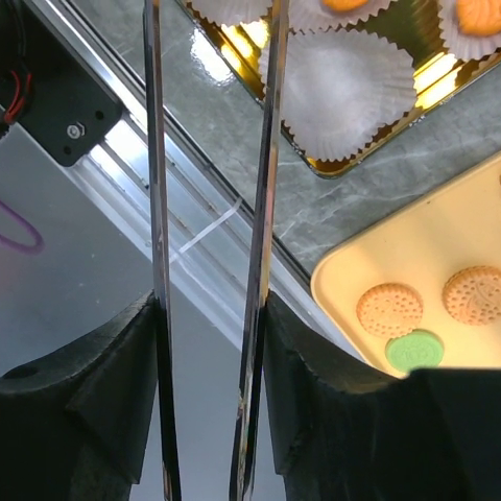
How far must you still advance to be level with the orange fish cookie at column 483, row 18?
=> 14.5 centimeters
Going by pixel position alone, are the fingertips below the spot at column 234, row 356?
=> Nope
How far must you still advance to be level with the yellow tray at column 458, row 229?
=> 11.4 centimeters
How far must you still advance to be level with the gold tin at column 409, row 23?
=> 15.7 centimeters
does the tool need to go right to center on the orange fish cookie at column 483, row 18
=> Yep
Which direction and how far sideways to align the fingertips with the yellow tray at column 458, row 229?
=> Right by 16.7 centimeters
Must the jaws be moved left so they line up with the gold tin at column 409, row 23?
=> Nope
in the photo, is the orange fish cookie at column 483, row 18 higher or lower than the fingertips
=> Higher
